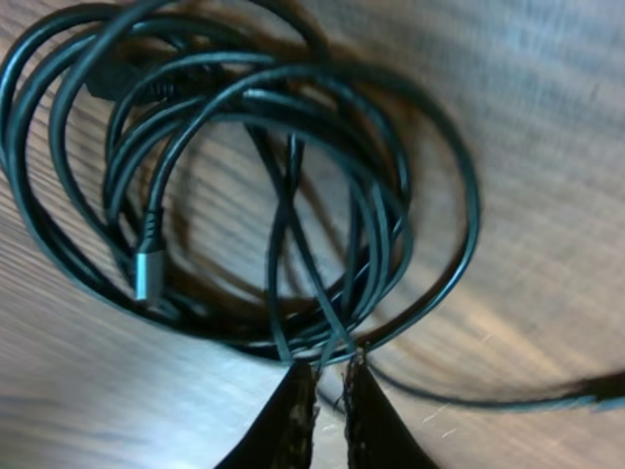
### In the wrist cam, what up/down offset separates the end effector's pointing axis from the small plug near x=621, y=390? Use a full sentence.
For the arm to point straight at the small plug near x=621, y=390, its up/down shift in the gripper's own frame is 64 millimeters down.

### so is the small plug near x=621, y=390 left of the tool tip or what
Return a boolean.
False

### Measured only along the gripper's pointing direction, how far away from the fingertips is the small plug near x=621, y=390? Use a full sentence.
Ignoring sideways offset, the small plug near x=621, y=390 is ahead of the fingertips along the approach axis by 59 millimeters.

